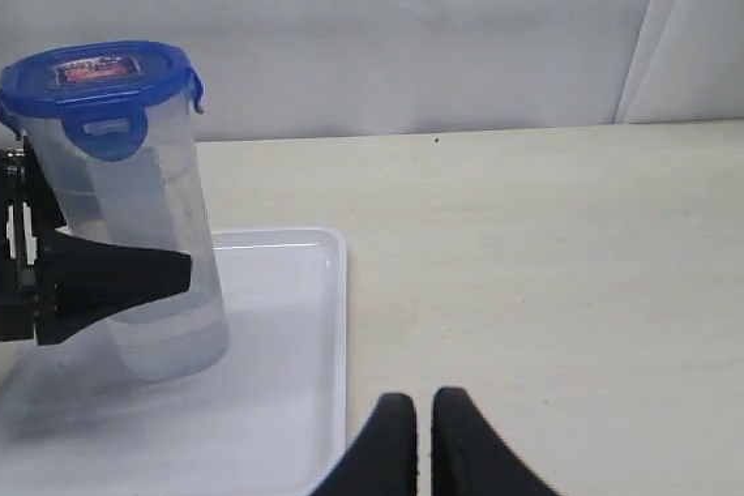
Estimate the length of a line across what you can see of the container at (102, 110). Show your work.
True size ~ 18.6 cm
Opposite edges: (73, 47), (226, 348)
Size in the image = sqrt((226 - 73)**2 + (348 - 47)**2) = 338 px
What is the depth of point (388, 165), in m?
0.633
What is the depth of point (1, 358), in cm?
40.2
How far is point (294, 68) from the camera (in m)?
0.654
